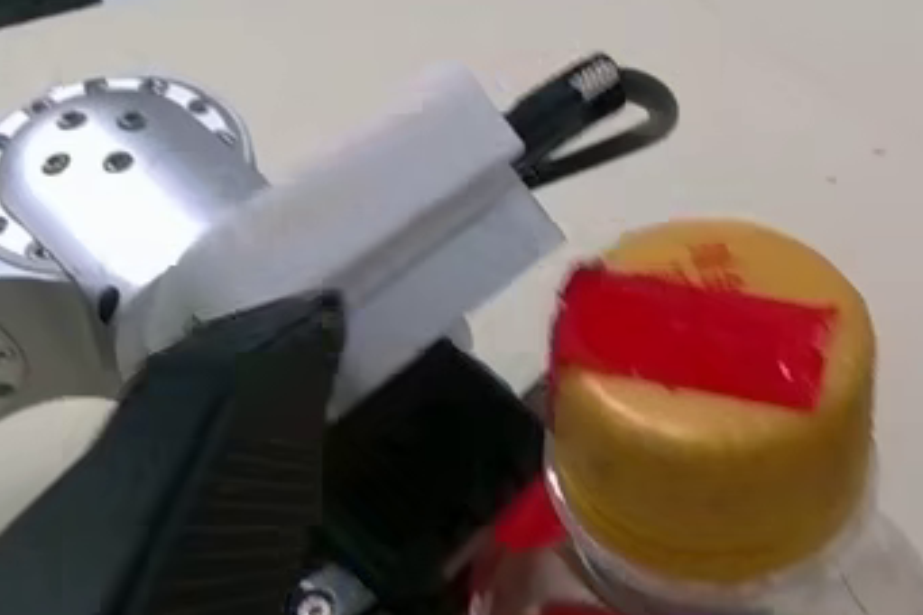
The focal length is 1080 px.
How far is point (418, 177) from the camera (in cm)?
13.4
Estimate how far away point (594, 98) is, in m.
0.168
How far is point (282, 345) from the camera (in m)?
0.085
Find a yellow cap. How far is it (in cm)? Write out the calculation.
Position in the image: (699, 486)
Edge pixels: (556, 400), (870, 400)
Size in pixels = 870 - 556 = 314 px
Real size: about 2.8 cm
Distance from the camera = focal length * real size / size in pixels = 1080 * 2.8 / 314 = 9.6 cm
